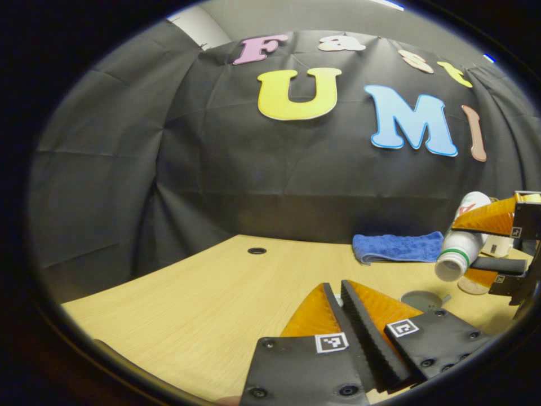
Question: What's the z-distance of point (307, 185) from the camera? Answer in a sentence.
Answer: In camera coordinates, point (307, 185) has a depth of 59.1 cm.

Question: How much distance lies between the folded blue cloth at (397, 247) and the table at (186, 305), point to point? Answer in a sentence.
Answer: The distance of the folded blue cloth at (397, 247) from the table at (186, 305) is about 54.5 cm.

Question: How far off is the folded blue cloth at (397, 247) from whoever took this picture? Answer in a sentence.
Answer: The folded blue cloth at (397, 247) appears at a camera distance of 41.0 cm.

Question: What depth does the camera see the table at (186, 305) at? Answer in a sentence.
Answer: The range from the camera to the table at (186, 305) is 21.7 cm.

